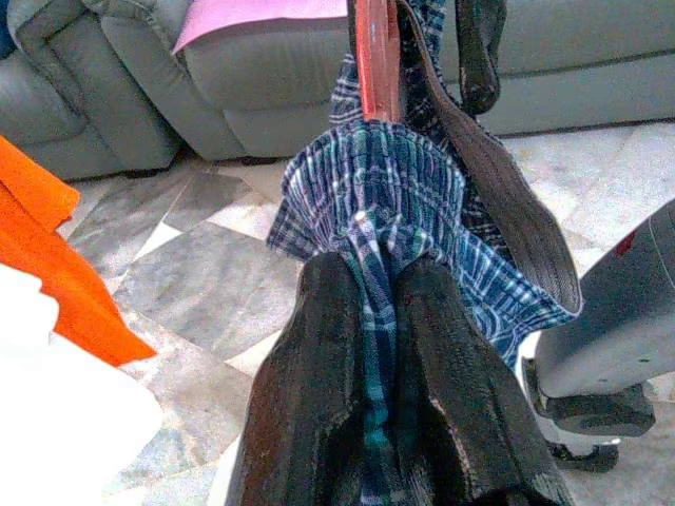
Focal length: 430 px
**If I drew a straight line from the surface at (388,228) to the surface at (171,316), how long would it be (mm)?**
Roughly 1029 millimeters.

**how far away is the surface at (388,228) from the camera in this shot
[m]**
Roughly 0.091 meters.

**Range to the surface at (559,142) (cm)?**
Roughly 109.4 centimeters.

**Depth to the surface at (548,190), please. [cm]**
Roughly 101.3 centimeters.

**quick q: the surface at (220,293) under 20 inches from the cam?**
No.

